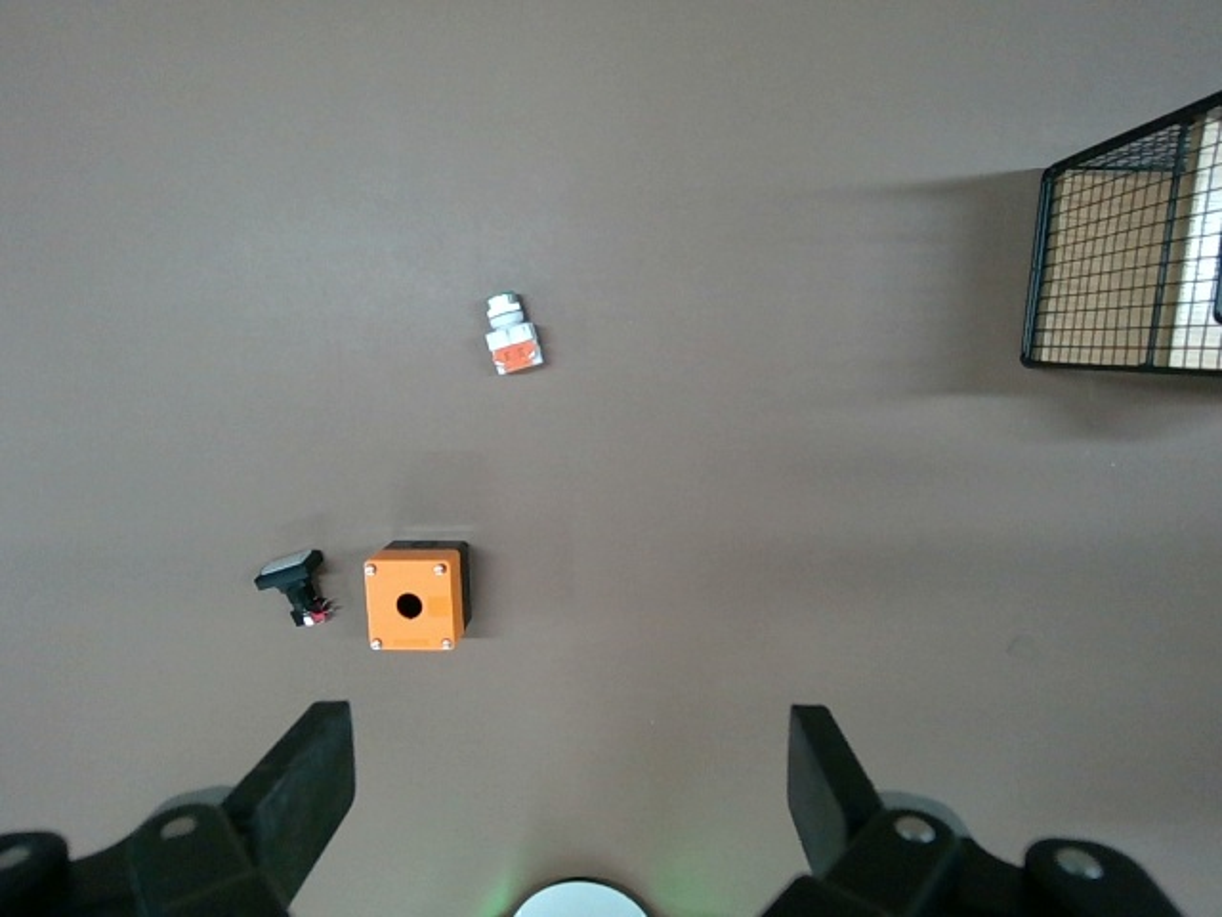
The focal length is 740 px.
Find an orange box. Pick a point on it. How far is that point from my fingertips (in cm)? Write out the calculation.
Where the fingertips would meet: pixel (570, 746), depth: about 16.4 cm
Orange box: pixel (417, 581), depth: about 59.9 cm
Forward = object depth - fingertip depth = 59.9 - 16.4 = 43.5 cm
Right of the fingertips: about -15.2 cm
Down from the fingertips: about 3.1 cm
Total distance = sqrt(forward^2 + right^2 + down^2) = sqrt(43.5^2 + (-15.2)^2 + 3.1^2) = 46.2 cm
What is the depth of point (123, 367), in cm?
64.4
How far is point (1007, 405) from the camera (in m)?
0.62
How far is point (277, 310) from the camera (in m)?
0.63
